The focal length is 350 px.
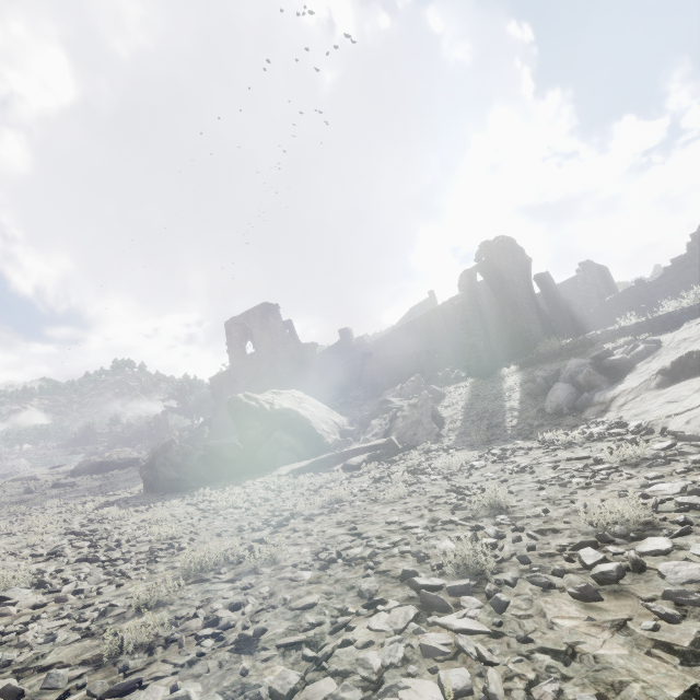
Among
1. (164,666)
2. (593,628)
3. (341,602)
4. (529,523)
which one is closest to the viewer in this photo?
(593,628)

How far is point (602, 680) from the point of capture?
1114 mm

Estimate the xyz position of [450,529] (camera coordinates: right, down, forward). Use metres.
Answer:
(0.81, 1.45, 2.82)

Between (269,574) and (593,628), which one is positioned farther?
(269,574)

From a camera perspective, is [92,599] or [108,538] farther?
[108,538]

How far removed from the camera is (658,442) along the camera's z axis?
12.6 feet

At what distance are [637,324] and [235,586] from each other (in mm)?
13232

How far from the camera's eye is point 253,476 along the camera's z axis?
1247cm

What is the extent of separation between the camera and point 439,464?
655cm

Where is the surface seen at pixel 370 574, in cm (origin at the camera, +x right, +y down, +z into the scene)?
(13, 145, 225)

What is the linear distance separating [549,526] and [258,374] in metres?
31.6

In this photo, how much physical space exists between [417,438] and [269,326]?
24.8 m

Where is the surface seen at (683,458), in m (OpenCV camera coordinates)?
(3.02, 0.99, 3.18)

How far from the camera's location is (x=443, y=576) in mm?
2047

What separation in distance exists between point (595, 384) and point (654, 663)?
26.5ft

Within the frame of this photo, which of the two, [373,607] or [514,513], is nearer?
[373,607]

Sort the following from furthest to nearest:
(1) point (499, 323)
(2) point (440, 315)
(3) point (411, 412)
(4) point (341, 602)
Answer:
(2) point (440, 315) > (1) point (499, 323) > (3) point (411, 412) > (4) point (341, 602)

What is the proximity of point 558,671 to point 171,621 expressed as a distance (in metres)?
2.05

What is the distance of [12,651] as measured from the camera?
6.81ft

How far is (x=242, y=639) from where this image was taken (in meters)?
1.78

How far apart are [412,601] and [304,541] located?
71.2 inches

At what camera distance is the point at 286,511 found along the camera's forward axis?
5398 millimetres

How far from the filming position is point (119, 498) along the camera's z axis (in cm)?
1273
